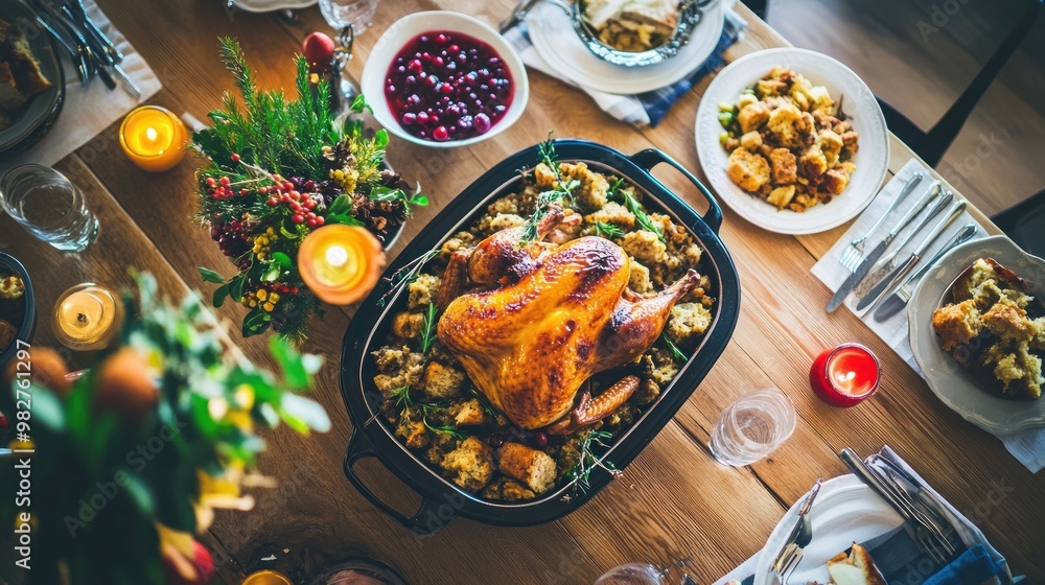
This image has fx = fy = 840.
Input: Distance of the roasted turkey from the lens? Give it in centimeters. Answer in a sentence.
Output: Seen from the camera, the roasted turkey lies at a depth of 93.1 cm.
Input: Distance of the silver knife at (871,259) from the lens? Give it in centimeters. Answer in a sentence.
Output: Seen from the camera, the silver knife at (871,259) lies at a depth of 111.0 cm.
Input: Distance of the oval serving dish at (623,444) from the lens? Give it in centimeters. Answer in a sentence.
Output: Seen from the camera, the oval serving dish at (623,444) lies at a depth of 95.0 cm.
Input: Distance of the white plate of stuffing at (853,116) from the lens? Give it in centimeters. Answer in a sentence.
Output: Seen from the camera, the white plate of stuffing at (853,116) lies at a depth of 113.1 cm.
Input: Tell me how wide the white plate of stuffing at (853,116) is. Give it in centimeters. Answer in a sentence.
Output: The white plate of stuffing at (853,116) is roughly 26.7 cm across.
